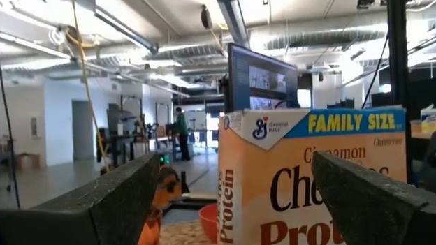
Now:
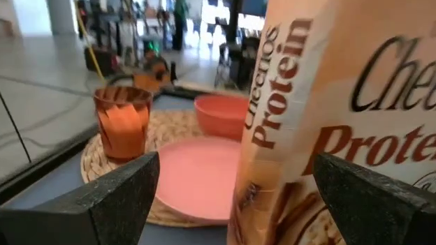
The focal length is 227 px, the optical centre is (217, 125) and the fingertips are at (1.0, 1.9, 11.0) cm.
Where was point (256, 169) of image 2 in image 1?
out of view
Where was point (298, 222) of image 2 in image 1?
out of view
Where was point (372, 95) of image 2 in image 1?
[284, 201]
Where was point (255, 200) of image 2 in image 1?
out of view
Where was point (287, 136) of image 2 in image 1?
[238, 233]
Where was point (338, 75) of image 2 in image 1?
[256, 193]
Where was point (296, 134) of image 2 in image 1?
[243, 231]
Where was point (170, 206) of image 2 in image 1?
out of view
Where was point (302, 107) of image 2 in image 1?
[240, 214]
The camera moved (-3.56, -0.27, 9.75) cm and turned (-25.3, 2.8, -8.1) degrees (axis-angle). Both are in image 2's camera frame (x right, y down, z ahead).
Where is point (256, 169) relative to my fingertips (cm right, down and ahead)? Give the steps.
Match in image 1: out of view, so can't triangulate
Depth ≈ 13.1 cm
Right of the camera = (x - centre x) * depth / focal length = (256 - 217) * 13.1 / 227 = 2.3 cm
Down from the camera = (y - centre y) * depth / focal length = (169 - 125) * 13.1 / 227 = 2.5 cm
From the fingertips = (right, down, depth) - fingertips = (2.3, 2.5, 13.1) - (1.0, 1.9, 11.0) = (1.3, 0.6, 2.1) cm
Is that point where the fingertips would close? no
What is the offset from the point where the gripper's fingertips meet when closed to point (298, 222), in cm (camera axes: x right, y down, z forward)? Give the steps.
Match in image 1: out of view, so can't triangulate
Depth ≈ 16.0 cm
Right of the camera = (x - centre x) * depth / focal length = (298 - 217) * 16.0 / 227 = 5.7 cm
Down from the camera = (y - centre y) * depth / focal length = (222 - 125) * 16.0 / 227 = 6.8 cm
From the fingertips = (right, down, depth) - fingertips = (5.7, 6.8, 16.0) - (1.0, 1.9, 11.0) = (4.7, 4.9, 5.0) cm
Is that point where the fingertips would close? no
